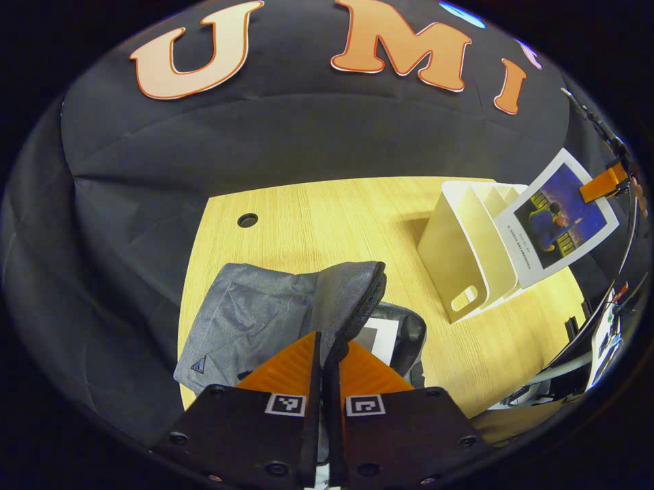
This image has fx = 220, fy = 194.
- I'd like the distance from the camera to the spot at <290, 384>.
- ~78 millimeters
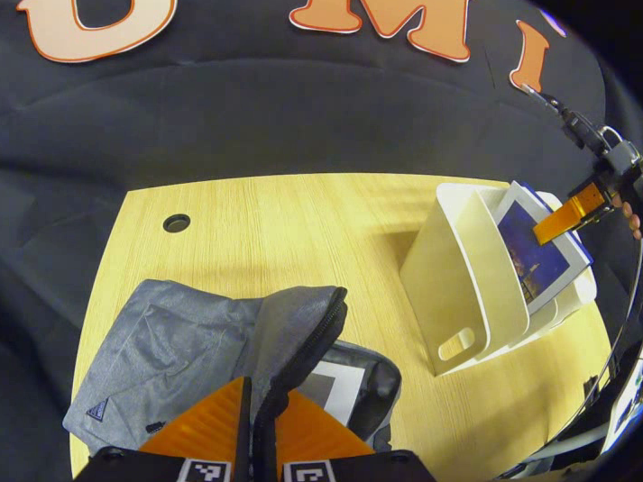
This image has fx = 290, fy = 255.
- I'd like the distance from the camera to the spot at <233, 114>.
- ~494 millimeters
